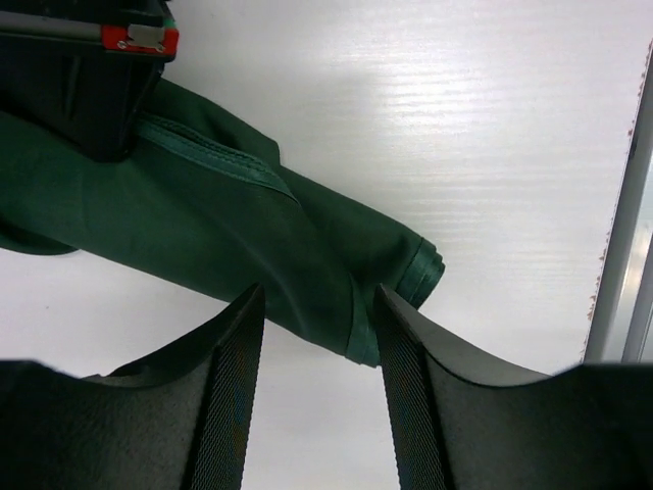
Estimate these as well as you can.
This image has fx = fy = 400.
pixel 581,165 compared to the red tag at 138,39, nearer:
the red tag at 138,39
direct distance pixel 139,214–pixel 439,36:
6in
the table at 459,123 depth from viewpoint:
7in
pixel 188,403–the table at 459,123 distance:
6in
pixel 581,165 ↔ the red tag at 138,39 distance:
7in
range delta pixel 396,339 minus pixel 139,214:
-3in
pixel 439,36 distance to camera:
7in
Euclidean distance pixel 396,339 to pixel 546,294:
5in
